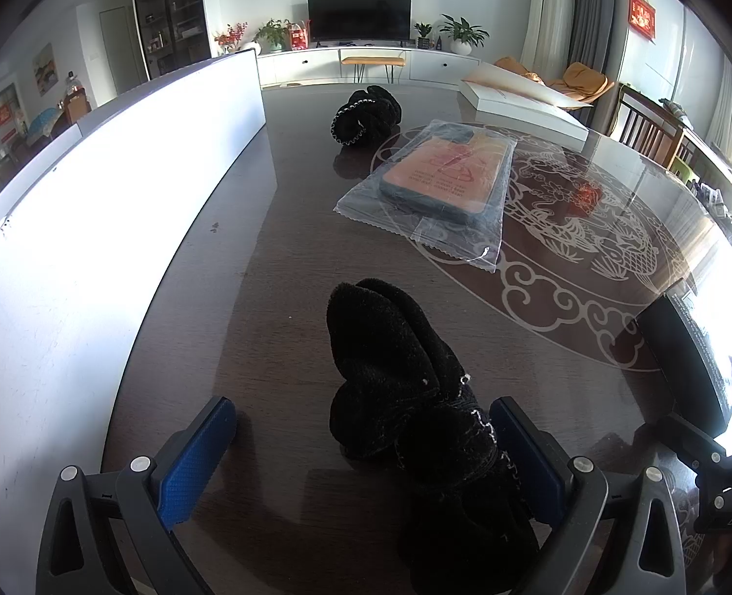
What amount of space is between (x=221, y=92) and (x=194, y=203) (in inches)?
4.23

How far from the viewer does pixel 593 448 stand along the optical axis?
99 mm

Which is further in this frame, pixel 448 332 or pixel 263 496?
pixel 448 332

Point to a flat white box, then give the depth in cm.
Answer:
(523, 106), 34.8 cm

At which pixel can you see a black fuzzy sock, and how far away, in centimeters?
[416,405], 8.4 centimeters

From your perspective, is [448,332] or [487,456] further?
[448,332]

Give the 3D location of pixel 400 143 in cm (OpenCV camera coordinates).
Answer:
(3.4, -14.9, 26.3)

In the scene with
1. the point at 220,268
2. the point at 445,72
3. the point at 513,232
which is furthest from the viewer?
the point at 445,72

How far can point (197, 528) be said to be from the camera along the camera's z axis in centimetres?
7.9

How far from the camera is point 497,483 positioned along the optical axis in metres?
0.079

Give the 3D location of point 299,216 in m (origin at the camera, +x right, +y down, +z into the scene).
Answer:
(-0.043, -0.054, 0.190)

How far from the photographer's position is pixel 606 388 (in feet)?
0.383

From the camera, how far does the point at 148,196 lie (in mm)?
134

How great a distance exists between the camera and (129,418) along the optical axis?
0.343ft

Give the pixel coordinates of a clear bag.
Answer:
[441, 181]

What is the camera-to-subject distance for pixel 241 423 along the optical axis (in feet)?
0.360

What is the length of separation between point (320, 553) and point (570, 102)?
64.4 centimetres

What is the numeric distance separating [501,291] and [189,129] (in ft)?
0.754

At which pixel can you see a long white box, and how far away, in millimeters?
[124, 195], 112 millimeters

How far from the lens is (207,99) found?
6.85 inches
